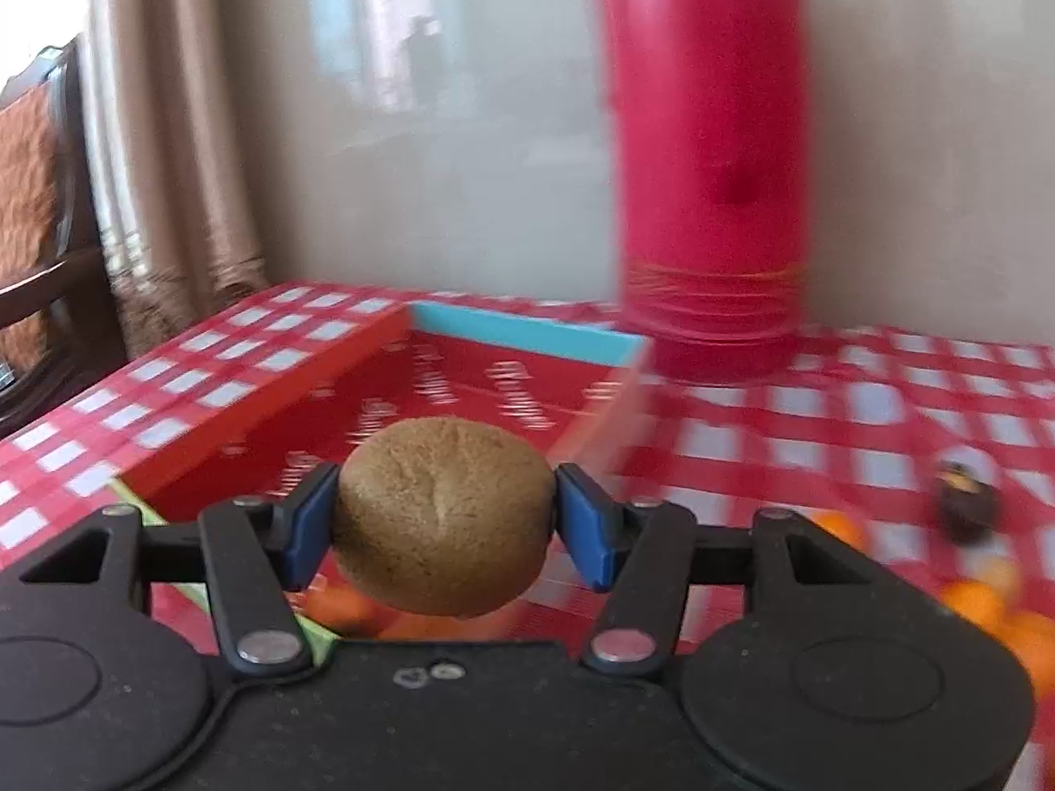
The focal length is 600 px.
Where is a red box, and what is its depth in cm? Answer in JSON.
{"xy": [301, 407], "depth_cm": 33.8}
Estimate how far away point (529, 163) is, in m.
0.544
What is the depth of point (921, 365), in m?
0.345
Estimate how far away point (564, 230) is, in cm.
55.1
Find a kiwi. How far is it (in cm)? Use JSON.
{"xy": [442, 516], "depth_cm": 10.7}
